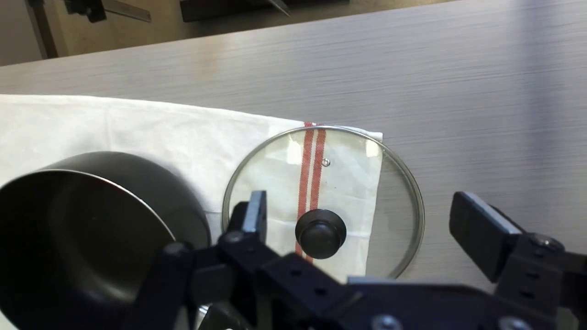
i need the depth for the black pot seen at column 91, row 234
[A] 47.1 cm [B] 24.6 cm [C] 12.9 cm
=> A
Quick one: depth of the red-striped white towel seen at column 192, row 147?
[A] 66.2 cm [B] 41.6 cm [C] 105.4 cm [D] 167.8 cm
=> B
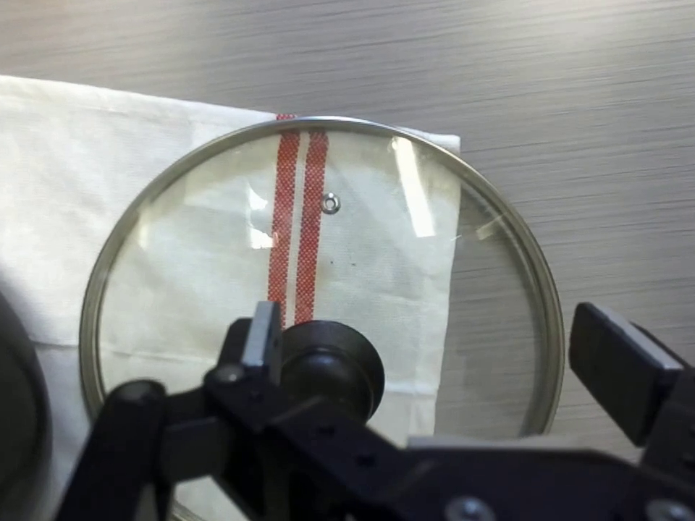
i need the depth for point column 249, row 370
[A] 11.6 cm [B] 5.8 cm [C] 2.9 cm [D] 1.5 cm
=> A
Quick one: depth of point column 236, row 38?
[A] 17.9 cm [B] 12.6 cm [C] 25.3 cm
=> C
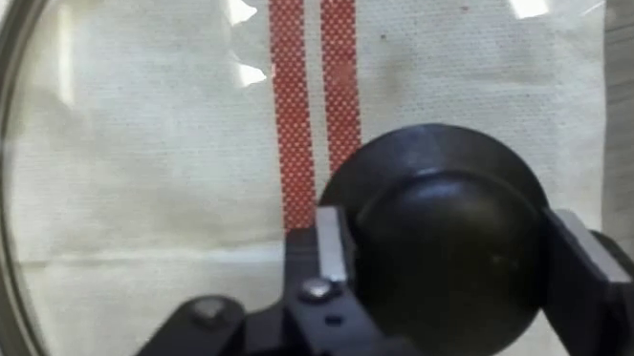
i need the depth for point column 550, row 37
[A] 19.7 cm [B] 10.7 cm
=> A
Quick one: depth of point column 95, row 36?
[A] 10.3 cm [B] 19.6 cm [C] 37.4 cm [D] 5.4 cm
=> B
